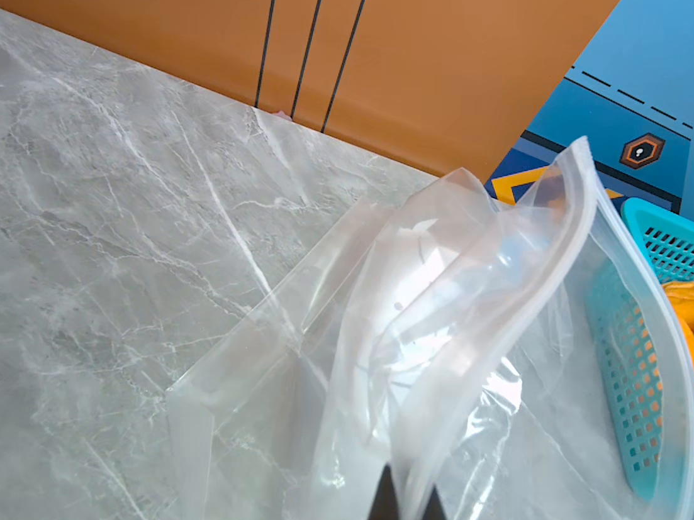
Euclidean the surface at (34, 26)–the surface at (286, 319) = 13.1in
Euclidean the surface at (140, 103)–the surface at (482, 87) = 12.4in
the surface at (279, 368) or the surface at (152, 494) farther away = the surface at (279, 368)
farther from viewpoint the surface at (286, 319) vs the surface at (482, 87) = the surface at (482, 87)
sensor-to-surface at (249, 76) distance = 17.3in
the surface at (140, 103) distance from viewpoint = 15.5in
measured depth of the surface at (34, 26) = 16.0in
